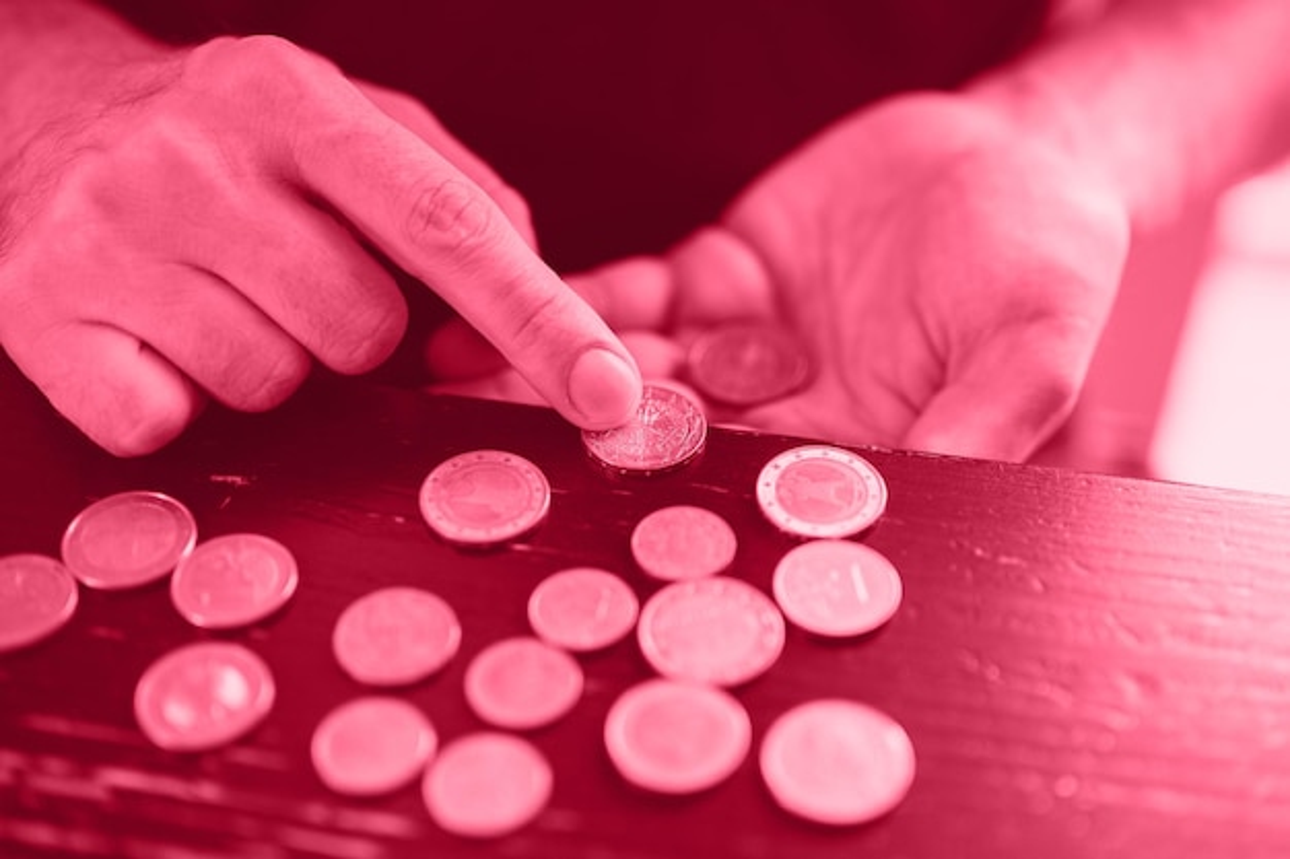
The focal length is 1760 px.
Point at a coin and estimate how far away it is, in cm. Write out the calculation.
Pixel: (837, 761)
Edge pixels: (761, 754), (913, 769)
Size in the image = √((913 - 761)² + (769 - 754)²) = 153 px
True size ≈ 2.4 cm
Distance = focal length × true size / size in the image = 1760 × 2.4 / 153 = 27.6 cm
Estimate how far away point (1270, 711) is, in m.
0.285
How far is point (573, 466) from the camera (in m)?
0.325
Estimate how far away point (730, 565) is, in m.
0.304
